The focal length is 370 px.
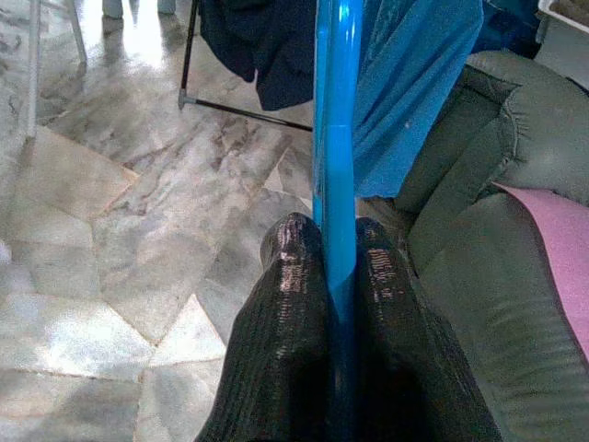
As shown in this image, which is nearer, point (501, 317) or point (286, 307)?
point (286, 307)

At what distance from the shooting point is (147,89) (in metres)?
1.219

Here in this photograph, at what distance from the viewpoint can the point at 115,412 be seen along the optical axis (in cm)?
66.9

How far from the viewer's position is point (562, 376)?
56.1cm

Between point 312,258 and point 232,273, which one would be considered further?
point 232,273

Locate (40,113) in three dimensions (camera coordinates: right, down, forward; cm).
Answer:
(-70.0, -28.7, 102.1)

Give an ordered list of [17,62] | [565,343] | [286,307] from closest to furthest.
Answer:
[286,307] → [565,343] → [17,62]

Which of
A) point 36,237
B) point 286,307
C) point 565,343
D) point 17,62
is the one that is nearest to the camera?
point 286,307

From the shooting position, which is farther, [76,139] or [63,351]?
[76,139]

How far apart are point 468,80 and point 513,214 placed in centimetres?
38.8

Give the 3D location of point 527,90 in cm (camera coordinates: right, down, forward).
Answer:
(49.0, -26.7, 77.9)

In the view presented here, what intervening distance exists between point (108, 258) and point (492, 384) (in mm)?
825

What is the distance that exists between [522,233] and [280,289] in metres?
0.726

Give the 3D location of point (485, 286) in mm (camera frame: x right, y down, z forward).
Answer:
(366, 133, 713)

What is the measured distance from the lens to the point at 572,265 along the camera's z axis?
2.013 ft

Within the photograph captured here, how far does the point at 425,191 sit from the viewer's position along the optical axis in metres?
1.045

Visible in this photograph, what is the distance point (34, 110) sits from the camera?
3.102 feet

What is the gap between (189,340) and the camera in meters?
0.783

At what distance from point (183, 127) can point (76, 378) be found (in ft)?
2.471

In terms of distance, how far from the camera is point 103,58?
1.254 meters

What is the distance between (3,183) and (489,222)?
1079 mm

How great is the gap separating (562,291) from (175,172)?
0.914m

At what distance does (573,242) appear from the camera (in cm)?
64.4
